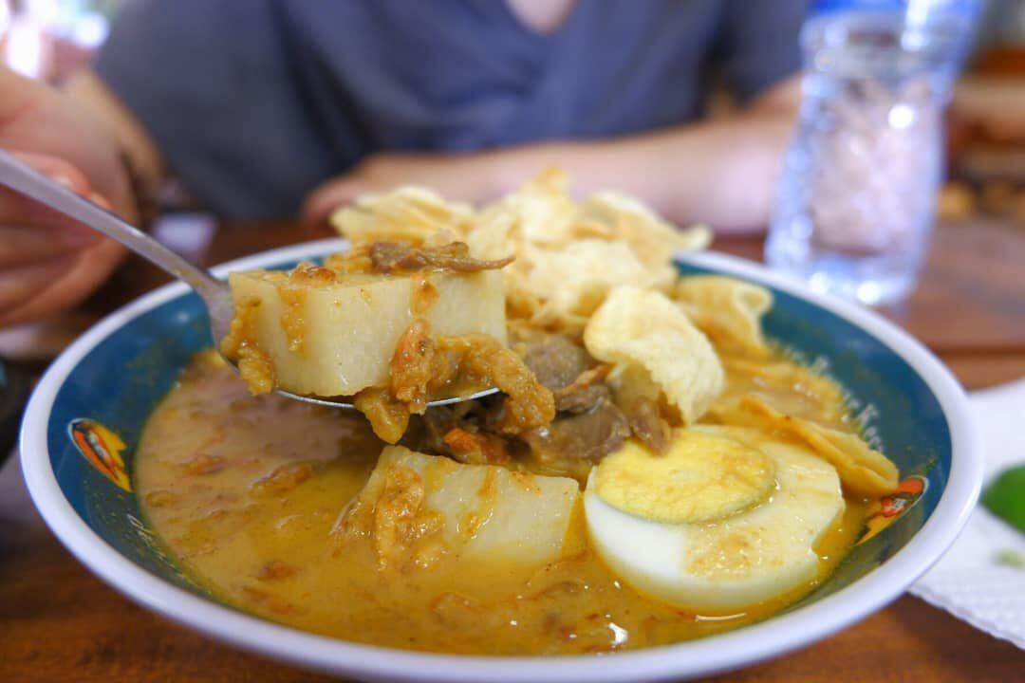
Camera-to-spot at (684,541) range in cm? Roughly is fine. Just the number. 18
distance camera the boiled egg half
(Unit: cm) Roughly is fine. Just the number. 18
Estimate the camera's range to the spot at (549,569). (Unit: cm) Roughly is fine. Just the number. 18
